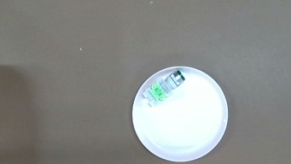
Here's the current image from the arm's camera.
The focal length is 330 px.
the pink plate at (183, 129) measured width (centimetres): 18.6
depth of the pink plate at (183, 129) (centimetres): 65.8
